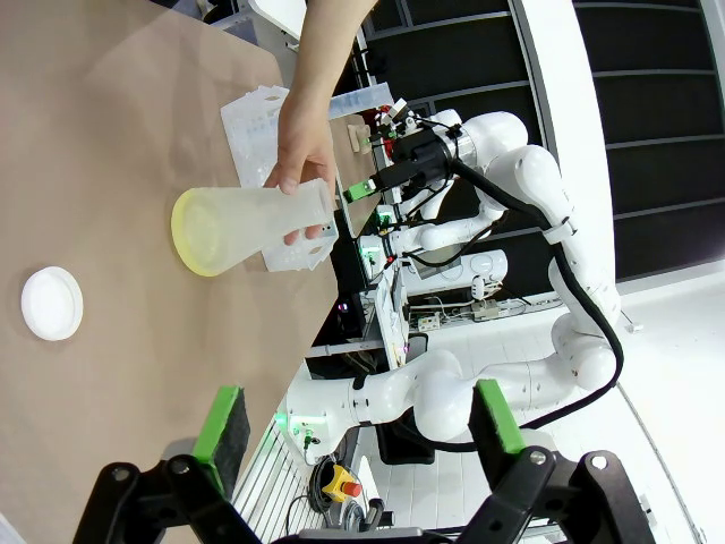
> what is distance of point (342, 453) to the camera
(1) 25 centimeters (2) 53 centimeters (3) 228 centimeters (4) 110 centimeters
4
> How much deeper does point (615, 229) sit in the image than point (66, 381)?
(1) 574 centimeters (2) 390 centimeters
2
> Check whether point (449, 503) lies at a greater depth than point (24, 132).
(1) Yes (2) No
1
